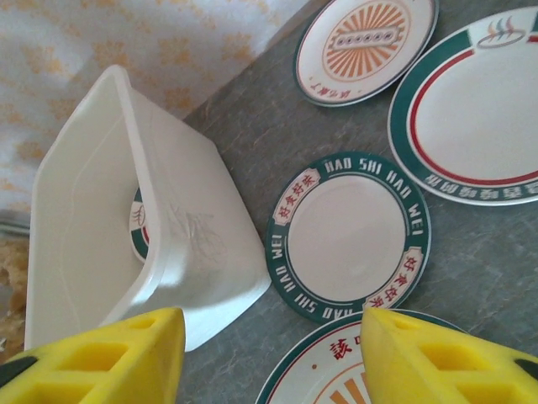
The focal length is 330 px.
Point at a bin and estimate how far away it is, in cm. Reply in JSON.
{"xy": [193, 244], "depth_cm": 28.8}
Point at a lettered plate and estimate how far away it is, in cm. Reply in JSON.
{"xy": [349, 236], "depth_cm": 33.8}
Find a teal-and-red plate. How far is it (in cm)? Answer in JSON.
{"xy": [471, 118], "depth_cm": 29.8}
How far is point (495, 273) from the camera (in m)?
0.259
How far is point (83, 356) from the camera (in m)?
0.070
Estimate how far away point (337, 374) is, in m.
0.288
